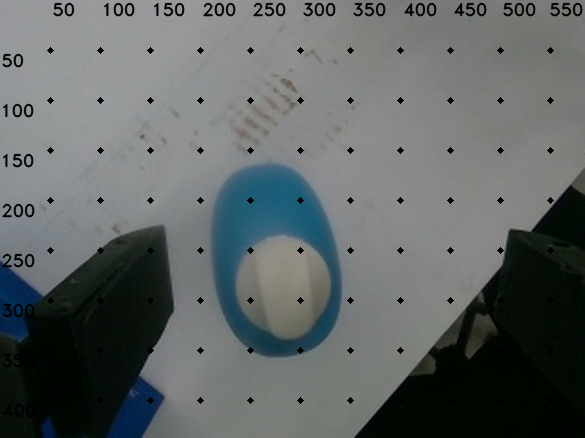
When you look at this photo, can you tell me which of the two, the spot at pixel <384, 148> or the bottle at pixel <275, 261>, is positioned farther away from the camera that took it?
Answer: The spot at pixel <384, 148>
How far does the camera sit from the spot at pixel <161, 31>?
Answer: ~31.9cm
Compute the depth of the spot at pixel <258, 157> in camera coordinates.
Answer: ~32.4cm
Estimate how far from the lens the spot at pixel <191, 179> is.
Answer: ~31.8cm
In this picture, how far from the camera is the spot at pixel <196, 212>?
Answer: ~31.8cm
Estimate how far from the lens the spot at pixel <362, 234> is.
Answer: ~33.2cm
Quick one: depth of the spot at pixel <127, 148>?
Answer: ~31.4cm
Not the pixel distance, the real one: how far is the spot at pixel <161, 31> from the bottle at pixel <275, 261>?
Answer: ~26.9cm
